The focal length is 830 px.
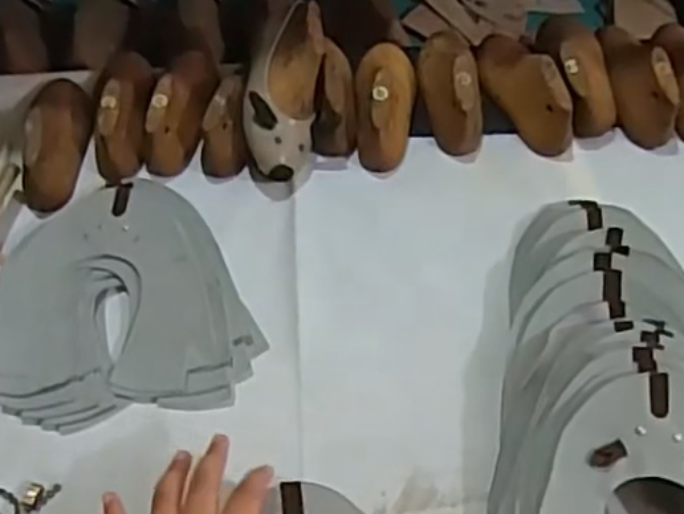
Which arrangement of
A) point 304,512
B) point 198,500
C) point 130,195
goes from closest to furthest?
1. point 198,500
2. point 304,512
3. point 130,195

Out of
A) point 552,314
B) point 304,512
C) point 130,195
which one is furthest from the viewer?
point 130,195

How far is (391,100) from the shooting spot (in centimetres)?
67.6

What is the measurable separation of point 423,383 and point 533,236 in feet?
0.478

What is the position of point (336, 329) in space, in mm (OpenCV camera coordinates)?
(-4, 52, 601)

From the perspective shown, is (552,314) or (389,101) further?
(389,101)

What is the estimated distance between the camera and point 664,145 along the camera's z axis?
706 mm

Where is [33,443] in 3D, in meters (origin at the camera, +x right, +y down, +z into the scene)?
(-0.205, 0.124, 0.546)

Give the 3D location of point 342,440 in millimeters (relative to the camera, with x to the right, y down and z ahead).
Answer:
(0, 122, 551)

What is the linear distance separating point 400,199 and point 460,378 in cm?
16.6

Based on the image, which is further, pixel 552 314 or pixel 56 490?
pixel 552 314

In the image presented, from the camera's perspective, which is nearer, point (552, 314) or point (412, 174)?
point (552, 314)

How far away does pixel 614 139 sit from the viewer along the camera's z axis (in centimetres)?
72.2

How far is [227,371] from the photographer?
568 millimetres

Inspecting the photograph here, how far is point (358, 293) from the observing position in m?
0.621

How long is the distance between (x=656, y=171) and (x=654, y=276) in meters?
0.139

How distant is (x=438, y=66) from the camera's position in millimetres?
714

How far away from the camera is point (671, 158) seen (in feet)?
2.321

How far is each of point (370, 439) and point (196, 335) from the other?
0.140m

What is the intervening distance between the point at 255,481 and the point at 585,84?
41.8cm

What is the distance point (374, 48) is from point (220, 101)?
157mm

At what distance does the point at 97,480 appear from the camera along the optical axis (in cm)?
53.1

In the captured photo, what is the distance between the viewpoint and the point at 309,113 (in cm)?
67.0
